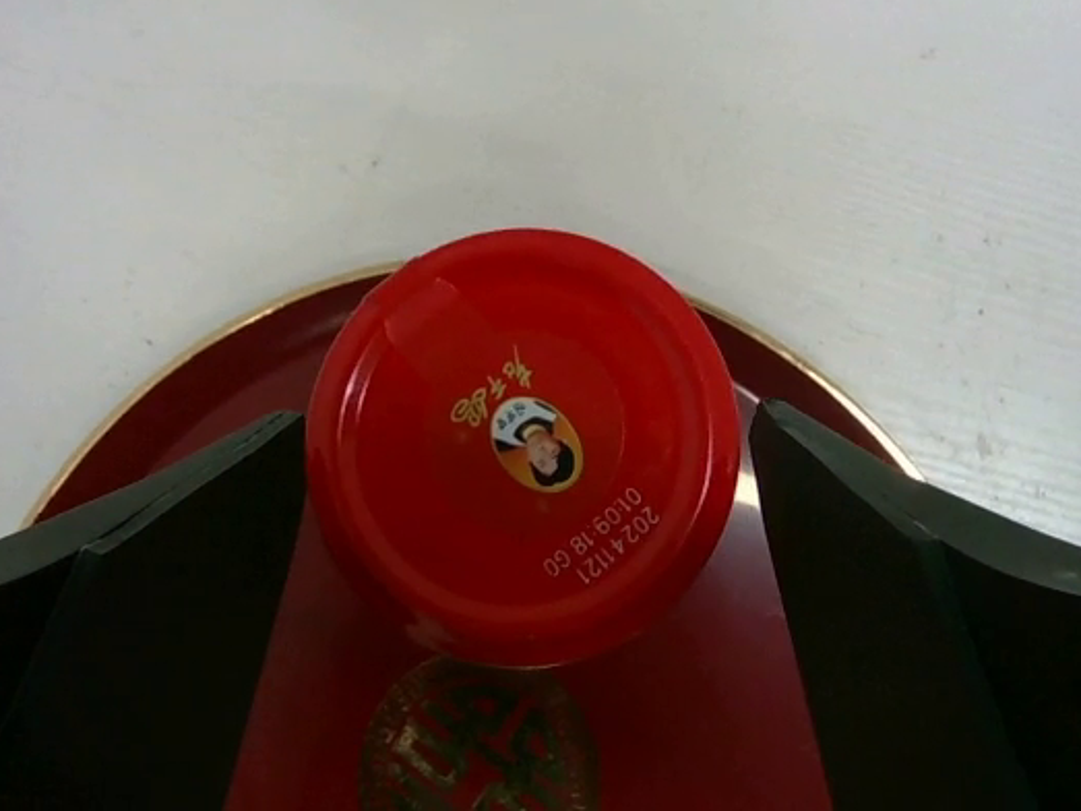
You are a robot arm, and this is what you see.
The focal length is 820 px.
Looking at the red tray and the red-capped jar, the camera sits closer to the red-capped jar.
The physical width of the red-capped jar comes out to 6.5 cm.
